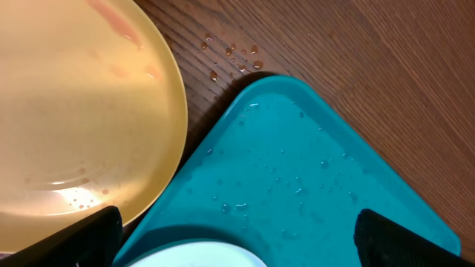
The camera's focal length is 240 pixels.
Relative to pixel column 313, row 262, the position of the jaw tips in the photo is higher.
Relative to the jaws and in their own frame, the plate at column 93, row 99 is 102 millimetres left, 20 millimetres up and 92 millimetres forward.
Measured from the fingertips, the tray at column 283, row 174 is 144 millimetres away.
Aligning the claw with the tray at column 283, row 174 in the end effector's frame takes 44 millimetres right and 65 millimetres down.
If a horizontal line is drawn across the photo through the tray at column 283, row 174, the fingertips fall below it.
